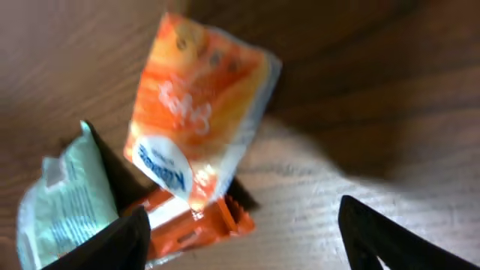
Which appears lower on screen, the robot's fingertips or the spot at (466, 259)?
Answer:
the spot at (466, 259)
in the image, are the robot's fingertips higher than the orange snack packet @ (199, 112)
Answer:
no
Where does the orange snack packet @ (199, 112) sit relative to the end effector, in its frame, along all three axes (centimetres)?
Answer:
1.5 cm to the left, 3.8 cm up, 2.1 cm forward
